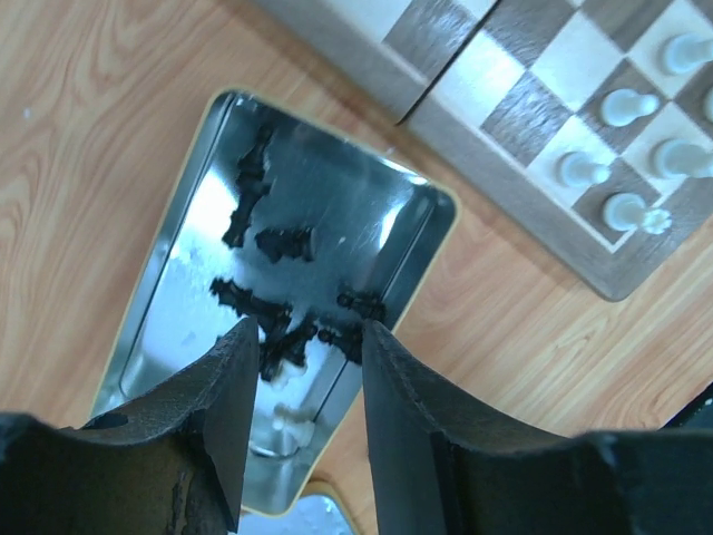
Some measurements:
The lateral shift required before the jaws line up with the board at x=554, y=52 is 10 centimeters right.
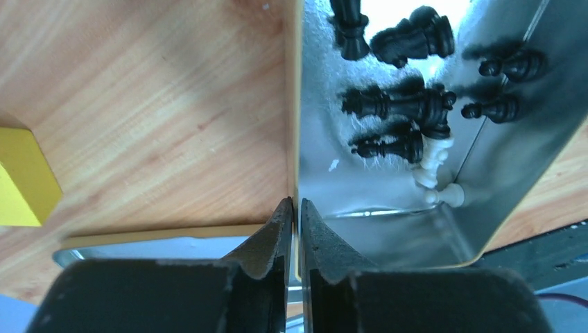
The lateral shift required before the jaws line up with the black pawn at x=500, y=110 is 10 centimeters right.
